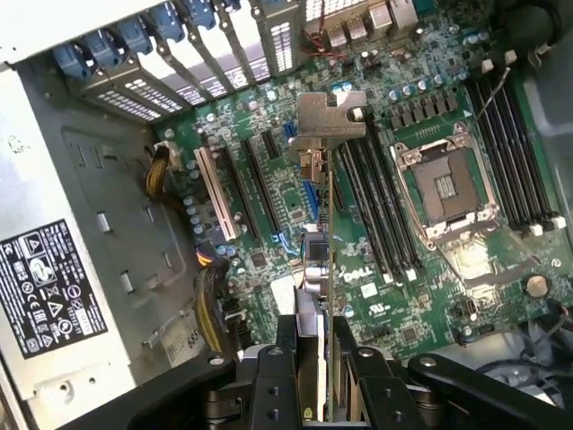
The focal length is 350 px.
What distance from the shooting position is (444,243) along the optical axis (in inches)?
12.47

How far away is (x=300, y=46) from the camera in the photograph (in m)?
0.28

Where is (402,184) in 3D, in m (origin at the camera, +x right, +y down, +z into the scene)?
(0.104, -0.027, 0.316)

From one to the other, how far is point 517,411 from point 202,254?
0.25 meters

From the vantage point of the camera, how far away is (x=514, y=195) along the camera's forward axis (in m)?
0.31

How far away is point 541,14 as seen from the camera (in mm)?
266

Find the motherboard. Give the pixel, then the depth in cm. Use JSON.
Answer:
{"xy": [385, 294], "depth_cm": 32.6}

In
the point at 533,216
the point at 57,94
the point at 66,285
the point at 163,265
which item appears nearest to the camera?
the point at 66,285

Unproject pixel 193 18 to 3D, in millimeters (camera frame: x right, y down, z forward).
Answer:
(-53, -111, 199)

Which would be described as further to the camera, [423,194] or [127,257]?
[423,194]

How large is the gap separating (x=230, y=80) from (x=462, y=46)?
0.20 meters

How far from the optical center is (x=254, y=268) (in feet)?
1.08

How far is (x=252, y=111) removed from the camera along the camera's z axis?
320 millimetres

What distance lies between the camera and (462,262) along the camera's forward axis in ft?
1.05

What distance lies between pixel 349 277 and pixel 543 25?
0.825 ft

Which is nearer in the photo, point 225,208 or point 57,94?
point 57,94

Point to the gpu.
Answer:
(315, 268)

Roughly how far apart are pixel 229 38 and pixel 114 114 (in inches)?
4.31

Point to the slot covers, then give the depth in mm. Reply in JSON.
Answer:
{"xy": [281, 39], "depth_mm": 243}

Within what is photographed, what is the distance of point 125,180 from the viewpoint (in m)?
0.25
